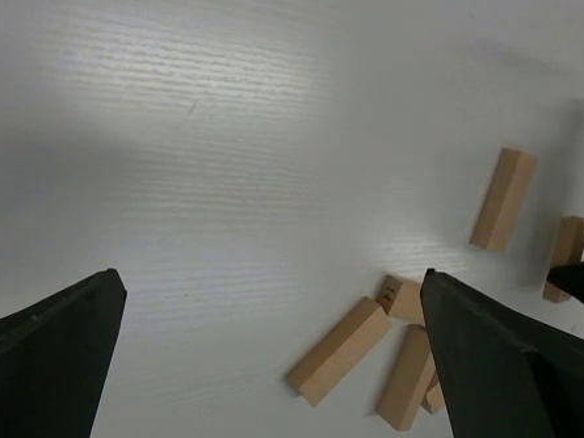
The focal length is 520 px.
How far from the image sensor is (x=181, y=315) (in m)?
0.27

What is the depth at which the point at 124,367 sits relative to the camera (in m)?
0.26

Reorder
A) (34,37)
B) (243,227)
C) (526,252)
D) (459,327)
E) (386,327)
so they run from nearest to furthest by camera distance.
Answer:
(459,327) < (34,37) < (243,227) < (386,327) < (526,252)

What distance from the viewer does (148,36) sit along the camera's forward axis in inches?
8.46

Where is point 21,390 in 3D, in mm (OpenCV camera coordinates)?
(-50, 31, 94)

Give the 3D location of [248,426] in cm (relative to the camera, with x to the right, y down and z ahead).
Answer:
(-2.7, 13.0, 32.0)

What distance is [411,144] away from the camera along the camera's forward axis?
319 millimetres

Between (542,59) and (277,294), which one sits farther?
(542,59)

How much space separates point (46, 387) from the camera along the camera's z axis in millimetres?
103

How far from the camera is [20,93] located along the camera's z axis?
196 mm

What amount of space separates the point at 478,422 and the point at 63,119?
0.608ft

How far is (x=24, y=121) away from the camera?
20.0 cm

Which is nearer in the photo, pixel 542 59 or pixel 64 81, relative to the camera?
pixel 64 81

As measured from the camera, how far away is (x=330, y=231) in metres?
0.31

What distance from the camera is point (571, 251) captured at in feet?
1.42

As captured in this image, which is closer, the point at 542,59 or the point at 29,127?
the point at 29,127

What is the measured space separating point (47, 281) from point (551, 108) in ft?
1.19

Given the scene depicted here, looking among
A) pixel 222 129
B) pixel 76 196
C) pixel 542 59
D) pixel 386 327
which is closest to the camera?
pixel 76 196

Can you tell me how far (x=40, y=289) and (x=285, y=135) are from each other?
13.7 centimetres

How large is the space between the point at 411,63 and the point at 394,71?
0.044ft

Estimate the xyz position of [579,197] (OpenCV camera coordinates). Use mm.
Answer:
(256, -19, 454)

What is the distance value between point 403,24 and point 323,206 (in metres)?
0.11

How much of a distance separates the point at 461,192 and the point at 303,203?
0.13m
